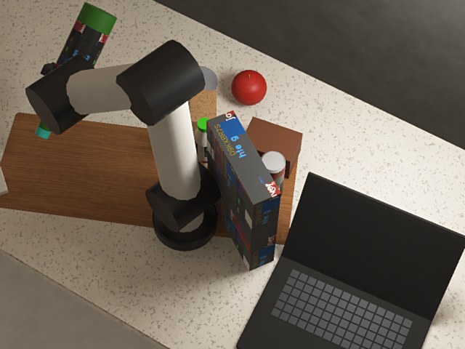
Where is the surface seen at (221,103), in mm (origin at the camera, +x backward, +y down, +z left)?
(-2166, -164, 24)

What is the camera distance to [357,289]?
1922 millimetres

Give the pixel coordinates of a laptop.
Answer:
(353,275)

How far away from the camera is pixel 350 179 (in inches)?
81.38

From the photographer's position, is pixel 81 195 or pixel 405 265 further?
pixel 81 195

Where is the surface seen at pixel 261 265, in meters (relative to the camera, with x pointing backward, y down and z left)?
(-1.952, 0.188, -0.060)

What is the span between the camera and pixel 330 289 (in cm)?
191.9

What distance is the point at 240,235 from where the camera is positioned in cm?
189.4

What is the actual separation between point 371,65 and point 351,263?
0.62 m

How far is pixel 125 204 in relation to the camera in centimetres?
202.9

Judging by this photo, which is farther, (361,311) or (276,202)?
(361,311)

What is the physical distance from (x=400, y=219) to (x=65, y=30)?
0.96 meters

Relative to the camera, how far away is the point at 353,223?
186.6 cm

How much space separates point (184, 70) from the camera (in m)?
1.58

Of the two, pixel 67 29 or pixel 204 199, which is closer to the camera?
pixel 204 199

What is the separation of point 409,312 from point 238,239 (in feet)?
1.23

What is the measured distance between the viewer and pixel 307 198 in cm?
188.2

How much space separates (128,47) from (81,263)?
571 mm
